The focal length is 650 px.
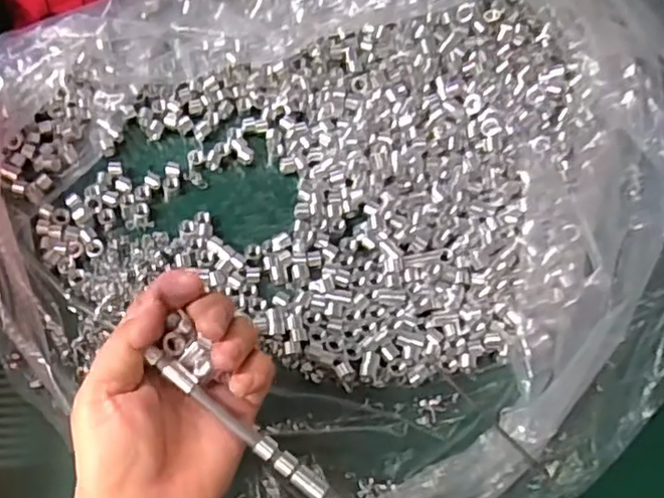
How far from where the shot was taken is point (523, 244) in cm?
45.6

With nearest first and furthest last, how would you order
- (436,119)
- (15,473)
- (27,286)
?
(15,473) → (27,286) → (436,119)

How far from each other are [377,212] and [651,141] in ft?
0.552

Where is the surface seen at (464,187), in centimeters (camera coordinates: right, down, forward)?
(8.5, -3.9, 47.5)

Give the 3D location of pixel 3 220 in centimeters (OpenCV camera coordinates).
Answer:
(-21.1, -1.9, 39.3)

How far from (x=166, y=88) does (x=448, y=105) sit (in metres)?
0.201

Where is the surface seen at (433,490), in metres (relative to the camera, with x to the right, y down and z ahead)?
(0.055, 0.136, 0.370)

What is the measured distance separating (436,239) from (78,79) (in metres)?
0.273

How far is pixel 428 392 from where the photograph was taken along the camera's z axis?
414 mm

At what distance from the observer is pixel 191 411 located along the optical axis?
31.2cm

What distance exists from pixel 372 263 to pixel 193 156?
14.7cm

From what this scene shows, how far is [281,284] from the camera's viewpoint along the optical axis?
42.9cm

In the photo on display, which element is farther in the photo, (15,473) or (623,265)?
(623,265)

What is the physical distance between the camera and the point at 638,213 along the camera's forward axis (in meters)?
0.461

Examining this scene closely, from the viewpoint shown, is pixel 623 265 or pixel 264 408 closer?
pixel 264 408

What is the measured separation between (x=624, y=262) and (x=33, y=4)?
1.399 ft

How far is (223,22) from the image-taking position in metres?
0.498

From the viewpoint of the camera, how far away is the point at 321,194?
46.3cm

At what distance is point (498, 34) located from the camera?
0.516 metres

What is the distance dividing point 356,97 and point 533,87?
0.385 feet

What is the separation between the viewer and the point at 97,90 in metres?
0.459

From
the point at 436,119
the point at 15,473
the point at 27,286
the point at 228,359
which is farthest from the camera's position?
the point at 436,119

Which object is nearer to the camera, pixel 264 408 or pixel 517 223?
pixel 264 408
